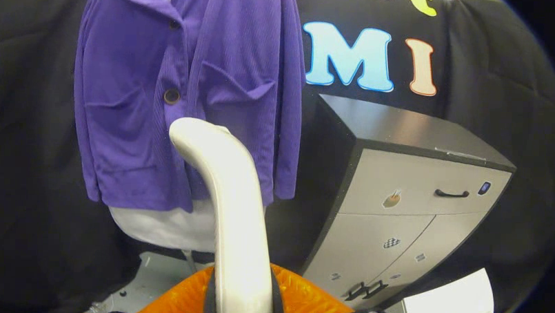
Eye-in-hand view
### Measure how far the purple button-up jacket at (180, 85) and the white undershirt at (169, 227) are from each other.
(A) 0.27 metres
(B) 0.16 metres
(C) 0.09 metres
A

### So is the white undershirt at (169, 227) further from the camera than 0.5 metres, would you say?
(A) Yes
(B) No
B

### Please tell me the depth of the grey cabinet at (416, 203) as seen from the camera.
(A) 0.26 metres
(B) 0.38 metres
B

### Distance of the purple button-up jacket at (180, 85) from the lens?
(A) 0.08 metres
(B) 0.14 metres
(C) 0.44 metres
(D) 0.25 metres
D

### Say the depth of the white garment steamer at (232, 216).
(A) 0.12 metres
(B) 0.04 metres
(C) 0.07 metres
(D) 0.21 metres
A

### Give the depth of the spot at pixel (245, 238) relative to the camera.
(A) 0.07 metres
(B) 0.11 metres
B

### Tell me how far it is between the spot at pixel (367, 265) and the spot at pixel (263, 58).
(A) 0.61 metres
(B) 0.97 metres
A

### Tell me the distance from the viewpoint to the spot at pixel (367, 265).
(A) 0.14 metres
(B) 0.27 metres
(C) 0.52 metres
C

